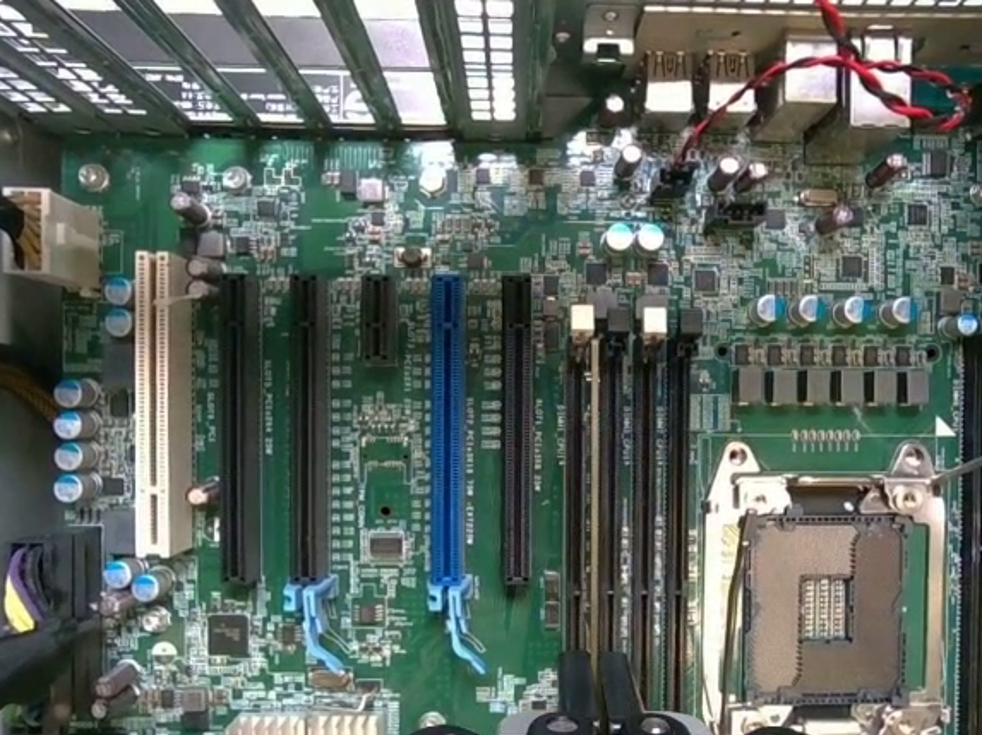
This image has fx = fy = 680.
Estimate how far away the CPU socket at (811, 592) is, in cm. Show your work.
Physical size ≈ 7.8 cm
Edges: (703, 592), (946, 592)
Size in pixels = 946 - 703 = 243 px
Depth = focal length · physical size / size in pixels = 680 · 7.8 / 243 = 21.8 cm
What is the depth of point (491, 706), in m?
0.207
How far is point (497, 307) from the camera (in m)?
0.205
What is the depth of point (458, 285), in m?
0.198
